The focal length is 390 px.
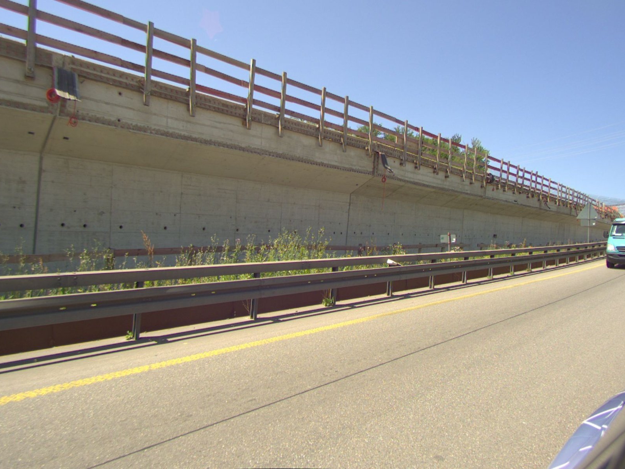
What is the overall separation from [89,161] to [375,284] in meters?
7.42

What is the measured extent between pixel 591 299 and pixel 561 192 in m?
26.4

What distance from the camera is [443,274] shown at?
12795 millimetres

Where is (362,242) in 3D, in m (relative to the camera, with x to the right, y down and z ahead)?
(1.65, 0.27, 13.07)

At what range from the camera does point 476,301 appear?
869 cm

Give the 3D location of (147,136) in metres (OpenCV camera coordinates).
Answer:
(-3.66, -2.09, 8.36)

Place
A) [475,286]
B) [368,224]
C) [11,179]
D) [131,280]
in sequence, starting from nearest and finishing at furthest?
[131,280], [11,179], [475,286], [368,224]

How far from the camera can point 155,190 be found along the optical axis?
9459 millimetres

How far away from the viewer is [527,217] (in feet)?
96.9

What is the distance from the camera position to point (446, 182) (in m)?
18.0

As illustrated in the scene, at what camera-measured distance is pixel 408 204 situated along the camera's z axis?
17719 millimetres

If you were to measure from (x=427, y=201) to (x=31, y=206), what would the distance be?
1591 cm

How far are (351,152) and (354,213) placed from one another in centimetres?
277

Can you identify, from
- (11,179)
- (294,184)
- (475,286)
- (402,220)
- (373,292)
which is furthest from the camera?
(402,220)

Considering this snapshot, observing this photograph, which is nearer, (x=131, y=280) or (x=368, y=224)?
(x=131, y=280)

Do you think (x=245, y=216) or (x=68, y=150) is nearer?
(x=68, y=150)

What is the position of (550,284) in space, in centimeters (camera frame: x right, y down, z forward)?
(697, 141, 1194)

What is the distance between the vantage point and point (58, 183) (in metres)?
7.94

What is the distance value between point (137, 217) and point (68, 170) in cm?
180

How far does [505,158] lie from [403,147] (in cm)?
1027

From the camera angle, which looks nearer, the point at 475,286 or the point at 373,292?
the point at 373,292

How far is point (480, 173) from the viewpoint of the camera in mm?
20647

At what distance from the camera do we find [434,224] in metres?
19.5
